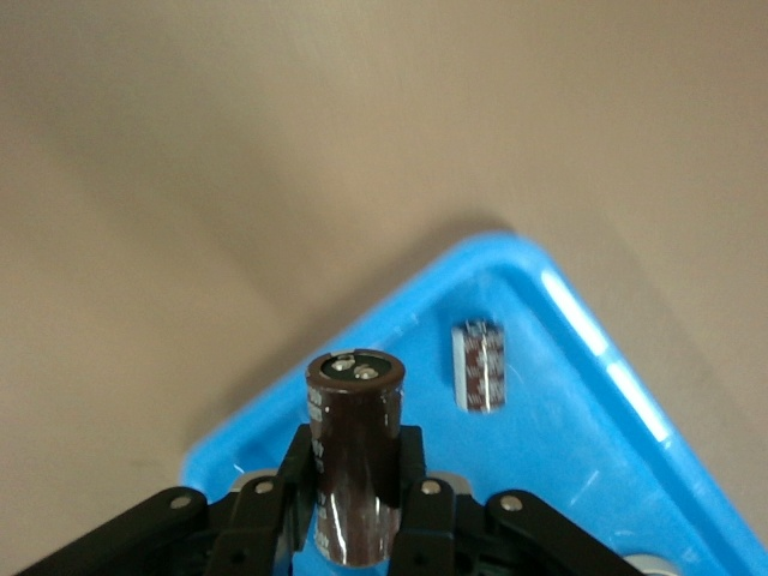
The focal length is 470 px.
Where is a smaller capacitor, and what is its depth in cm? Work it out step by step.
Position in the image: (479, 365)
Edge pixels: (476, 318), (481, 412)
Size in pixels = sqrt((481 - 476)^2 + (412 - 318)^2) = 94 px
Physical size: about 5.2 cm
Distance = focal length * physical size / size in pixels = 470 * 5.2 / 94 = 26.0 cm
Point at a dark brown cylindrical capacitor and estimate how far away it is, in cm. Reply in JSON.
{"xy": [355, 401], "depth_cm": 12.5}
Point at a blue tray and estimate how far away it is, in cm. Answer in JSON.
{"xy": [587, 467], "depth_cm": 29.2}
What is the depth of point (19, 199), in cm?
28.0
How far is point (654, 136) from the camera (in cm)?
25.1
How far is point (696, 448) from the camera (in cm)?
28.9
